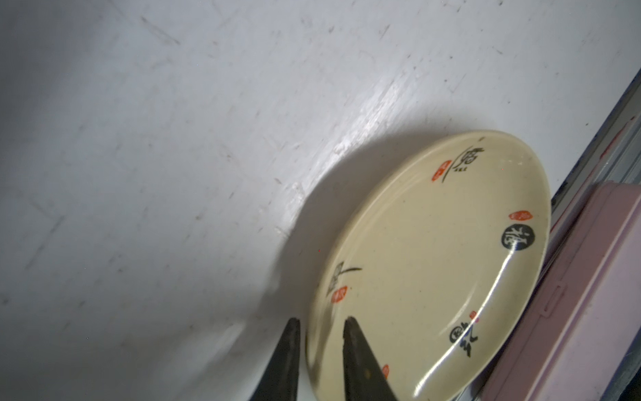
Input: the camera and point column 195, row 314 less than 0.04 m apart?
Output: No
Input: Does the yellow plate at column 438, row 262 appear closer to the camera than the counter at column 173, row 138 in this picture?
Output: No
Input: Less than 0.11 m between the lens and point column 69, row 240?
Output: Yes
